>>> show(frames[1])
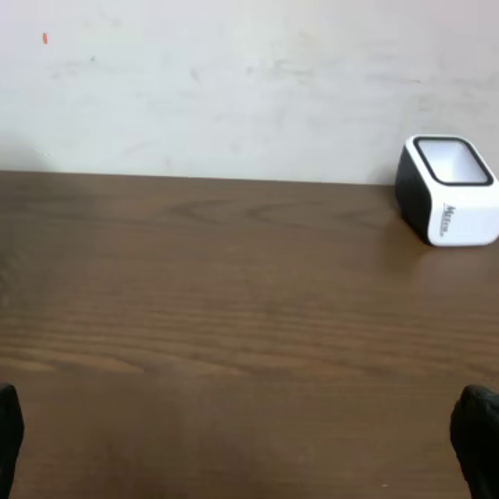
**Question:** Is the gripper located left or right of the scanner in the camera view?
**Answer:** Left

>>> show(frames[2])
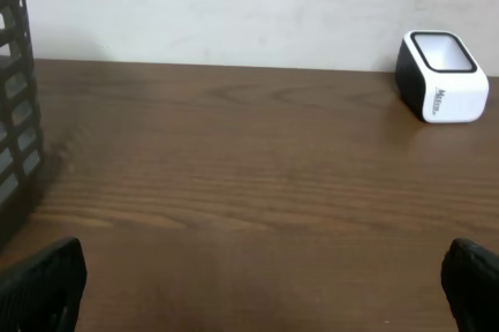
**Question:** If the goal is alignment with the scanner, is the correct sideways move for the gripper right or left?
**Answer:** Right

